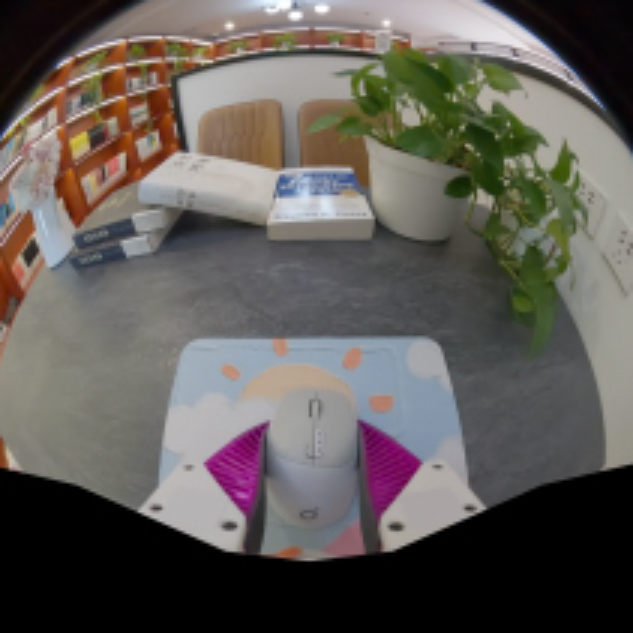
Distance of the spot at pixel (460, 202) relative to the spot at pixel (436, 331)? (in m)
Between the spot at pixel (436, 331) and the spot at pixel (460, 202), the distance is 0.183 metres.
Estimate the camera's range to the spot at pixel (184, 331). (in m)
Along the camera's viewing axis, the spot at pixel (184, 331) is 0.252 metres out.
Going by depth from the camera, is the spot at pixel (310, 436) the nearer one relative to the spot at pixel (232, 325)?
Yes.
